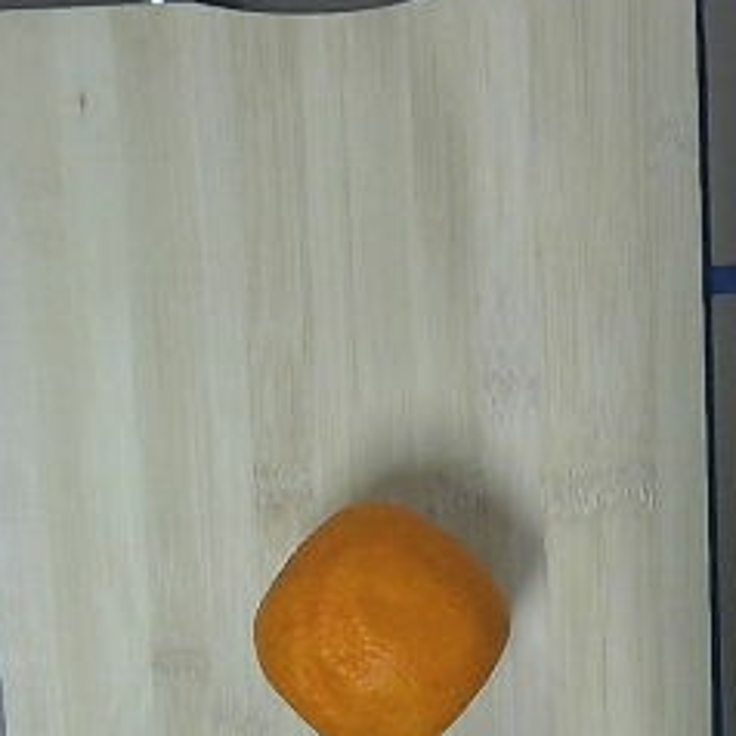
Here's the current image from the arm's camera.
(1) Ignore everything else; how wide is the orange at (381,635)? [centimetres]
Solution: Probably around 6.9 cm.
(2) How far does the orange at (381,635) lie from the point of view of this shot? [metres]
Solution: It's about 0.416 m away.
